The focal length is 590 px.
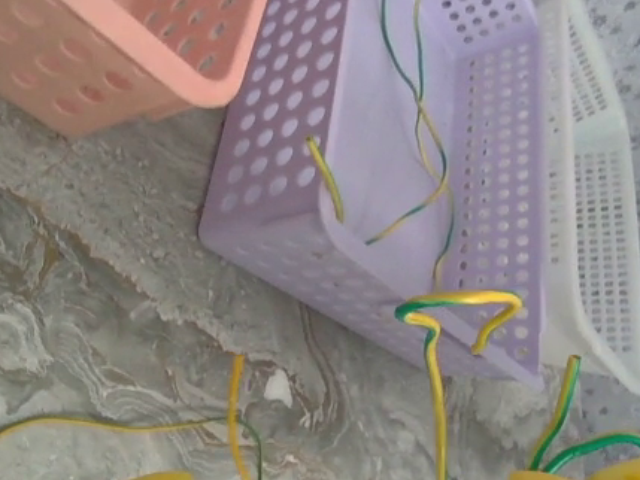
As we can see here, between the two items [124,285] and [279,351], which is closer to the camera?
[124,285]

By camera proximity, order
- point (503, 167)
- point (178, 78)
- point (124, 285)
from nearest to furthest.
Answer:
point (178, 78) < point (124, 285) < point (503, 167)

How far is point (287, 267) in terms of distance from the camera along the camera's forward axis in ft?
0.900

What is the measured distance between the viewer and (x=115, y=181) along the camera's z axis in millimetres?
246

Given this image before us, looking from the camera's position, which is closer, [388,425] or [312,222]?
[312,222]

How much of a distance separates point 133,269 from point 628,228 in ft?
1.898

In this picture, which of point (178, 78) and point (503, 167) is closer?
point (178, 78)

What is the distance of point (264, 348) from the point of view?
297 mm

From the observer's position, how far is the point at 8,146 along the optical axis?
21.3cm

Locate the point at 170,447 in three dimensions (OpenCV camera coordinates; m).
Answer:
(-0.063, 0.088, 0.242)

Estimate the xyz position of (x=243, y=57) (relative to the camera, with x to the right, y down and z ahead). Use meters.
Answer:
(-0.024, -0.059, 0.195)

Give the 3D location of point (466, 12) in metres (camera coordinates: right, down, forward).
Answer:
(0.129, -0.200, 0.525)

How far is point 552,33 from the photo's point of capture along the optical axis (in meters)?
0.502

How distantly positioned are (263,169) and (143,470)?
13.3cm

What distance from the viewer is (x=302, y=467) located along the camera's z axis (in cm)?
30.3

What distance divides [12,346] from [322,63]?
0.528 ft

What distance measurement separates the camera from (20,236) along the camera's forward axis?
0.690ft

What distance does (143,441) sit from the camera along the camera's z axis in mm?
233

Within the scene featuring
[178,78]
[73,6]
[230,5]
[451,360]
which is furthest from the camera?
[451,360]

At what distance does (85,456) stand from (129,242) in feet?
0.282

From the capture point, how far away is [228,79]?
0.613 ft

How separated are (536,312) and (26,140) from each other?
327mm

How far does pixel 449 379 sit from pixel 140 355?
28.4 centimetres
